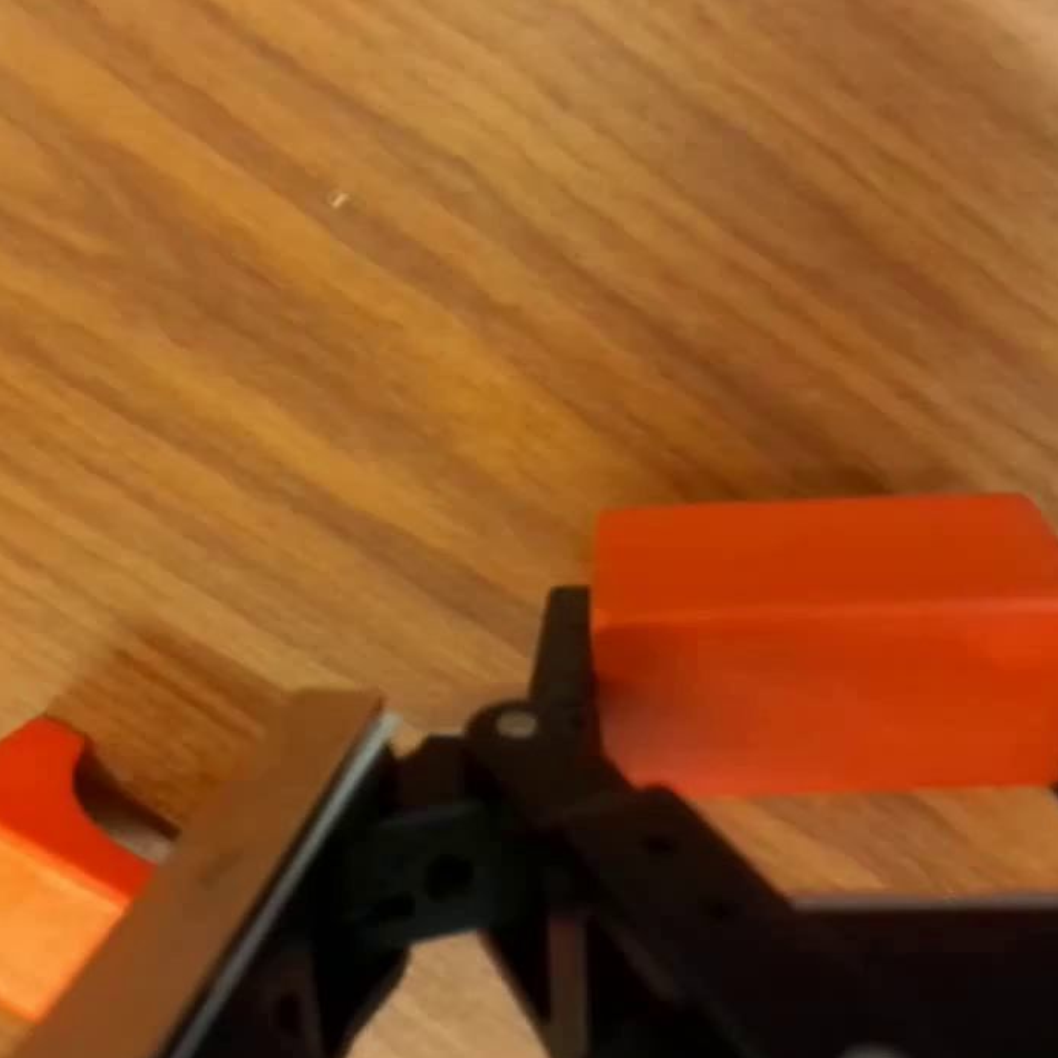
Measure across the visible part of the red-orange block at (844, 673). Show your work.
Physical size ≈ 3.8 cm
Opposite edges: (839, 500), (848, 788)
Size in the image = sqrt((848 - 839)^2 + (788 - 500)^2) = 288 px
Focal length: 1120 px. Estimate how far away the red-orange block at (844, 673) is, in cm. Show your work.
Depth = focal length * physical size / size in the image = 1120 * 3.8 / 288 = 14.8 cm
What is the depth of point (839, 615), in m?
0.133
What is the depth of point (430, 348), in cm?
17.6
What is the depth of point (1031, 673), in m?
0.137
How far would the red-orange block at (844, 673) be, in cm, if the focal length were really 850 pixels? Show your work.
Depth = focal length * physical size / size in the image = 850 * 3.8 / 288 = 11.2 cm
